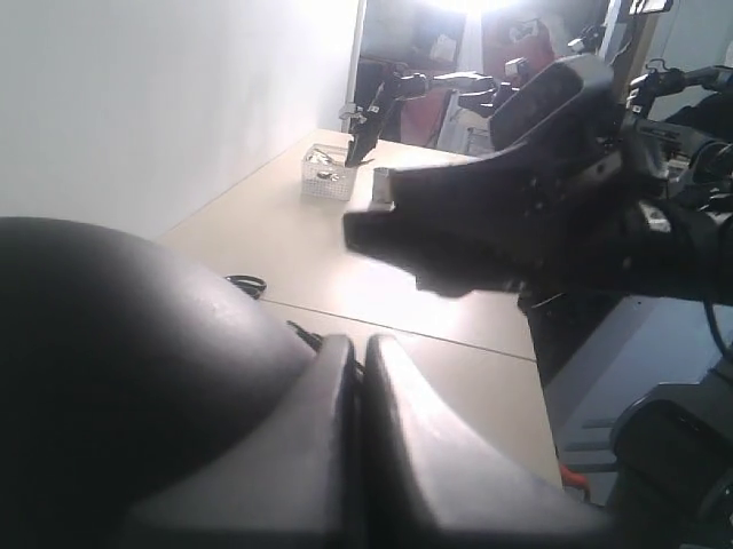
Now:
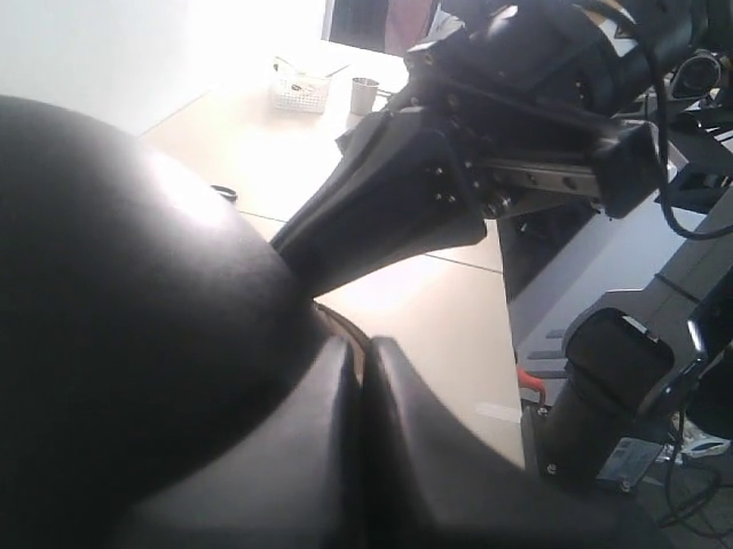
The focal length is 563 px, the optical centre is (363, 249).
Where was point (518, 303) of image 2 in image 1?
[551, 391]
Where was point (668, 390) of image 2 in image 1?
[727, 491]
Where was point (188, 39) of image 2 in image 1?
[222, 134]
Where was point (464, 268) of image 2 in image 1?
[497, 356]
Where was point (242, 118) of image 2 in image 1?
[271, 206]
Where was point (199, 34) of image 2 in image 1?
[233, 130]
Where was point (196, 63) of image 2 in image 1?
[229, 156]
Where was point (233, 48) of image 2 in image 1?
[263, 141]
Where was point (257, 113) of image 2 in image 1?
[285, 202]
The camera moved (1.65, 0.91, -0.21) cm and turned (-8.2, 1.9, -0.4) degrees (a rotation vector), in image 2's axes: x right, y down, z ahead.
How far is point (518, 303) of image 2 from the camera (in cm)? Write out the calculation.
Match in image 1: (551, 391)
Lens distortion: small
Without the rotation = (551, 391) rotated by (8.2, -1.9, 0.4) degrees = (525, 308)
Parallax in x = 525 − 518 = 7 px, too small to triangulate
Estimated depth ≈ 169.8 cm
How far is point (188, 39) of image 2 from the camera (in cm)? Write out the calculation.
Match in image 1: (222, 134)
Lens distortion: small
Without the rotation = (222, 134) rotated by (8.2, -1.9, 0.4) degrees = (197, 44)
Parallax in x = 197 − 188 = 9 px, too small to triangulate
Estimated depth ≈ 106.3 cm
